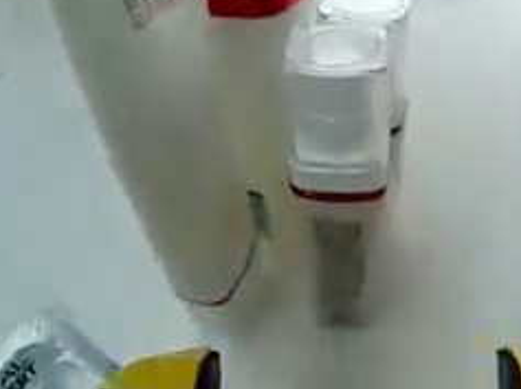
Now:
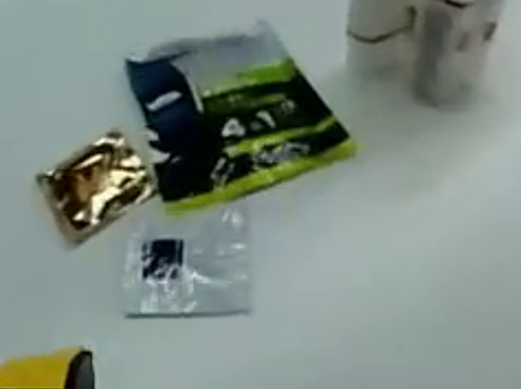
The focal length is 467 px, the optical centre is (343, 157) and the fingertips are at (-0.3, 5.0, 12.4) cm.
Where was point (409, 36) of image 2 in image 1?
[272, 238]
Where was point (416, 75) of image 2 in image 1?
[323, 299]
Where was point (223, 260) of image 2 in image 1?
out of view
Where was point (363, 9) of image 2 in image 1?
[194, 264]
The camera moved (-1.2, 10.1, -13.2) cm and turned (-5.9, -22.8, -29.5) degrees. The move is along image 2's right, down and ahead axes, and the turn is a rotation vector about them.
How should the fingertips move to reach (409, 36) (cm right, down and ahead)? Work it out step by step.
In image 1: (272, 238)
Lens distortion: small
Without the rotation = (272, 238) rotated by (5.9, 22.8, 29.5) degrees = (434, 193)
Disparity in y = 193 - 36 = 157 px
Pixels from centre = 193 - 157 = 36 px
Depth = (focal length · move down - pixels from centre · move ahead) / disparity = (467 · 10.1 - 36 · (-13.2)) / 157 = (4716.7 - (-475.2)) / 157 = 5191.9 / 157 = 33.1 cm
Right of the camera ≈ 4.8 cm
Down from the camera ≈ -8.8 cm
From the fingertips = (right, down, depth) - fingertips = (4.8, -8.8, 33.1) - (-0.3, 5.0, 12.4) = (5.1, -13.8, 20.7) cm
Is that point where the fingertips would close? no
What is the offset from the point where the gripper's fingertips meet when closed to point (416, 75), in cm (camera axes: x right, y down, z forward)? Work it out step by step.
In image 1: (323, 299)
Lens distortion: small
Without the rotation = (323, 299) rotated by (5.9, 22.8, 29.5) degrees = (447, 272)
Disparity in y = 272 - 75 = 197 px
Pixels from centre = 272 - 157 = 115 px
Depth = (focal length · move down - pixels from centre · move ahead) / disparity = (467 · 10.1 - 115 · (-13.2)) / 197 = (4716.7 - (-1518)) / 197 = 6234.7 / 197 = 31.6 cm
Right of the camera = (x - centre x) · depth / focal length = (416 - 343) · 31.6 / 467 = 4.9 cm
Down from the camera = (y - centre y) · depth / focal length = (75 - 157) · 31.6 / 467 = -5.5 cm
From the fingertips = (right, down, depth) - fingertips = (4.9, -5.5, 31.6) - (-0.3, 5.0, 12.4) = (5.2, -10.5, 19.2) cm
Is that point where the fingertips would close? no
